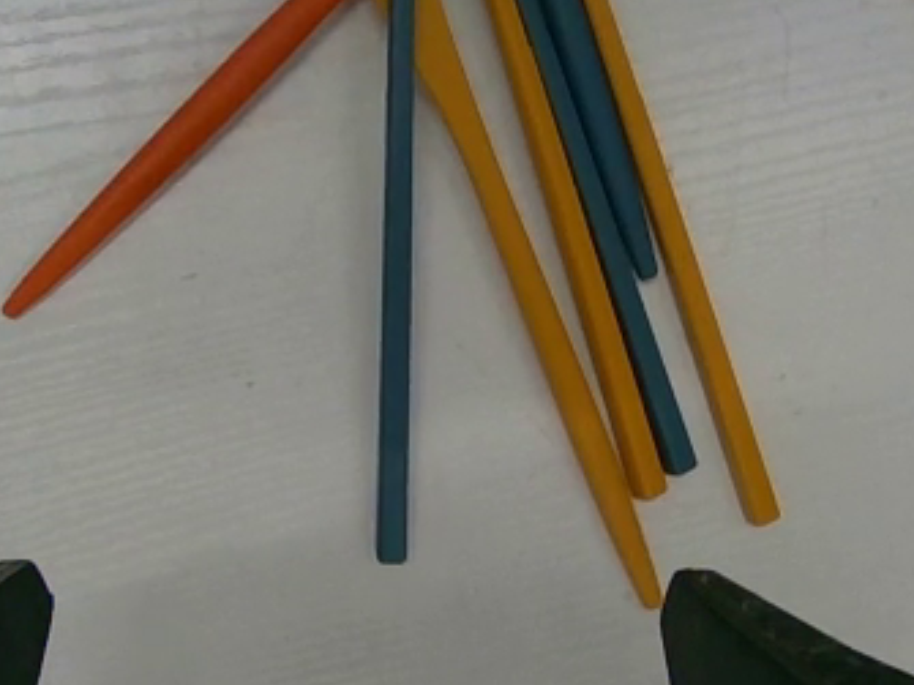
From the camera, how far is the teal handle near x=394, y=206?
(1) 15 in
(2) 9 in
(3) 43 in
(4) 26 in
(2) 9 in
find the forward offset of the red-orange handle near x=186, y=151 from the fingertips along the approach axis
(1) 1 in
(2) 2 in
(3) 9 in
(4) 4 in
(4) 4 in
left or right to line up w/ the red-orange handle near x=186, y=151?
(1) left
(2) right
(1) left
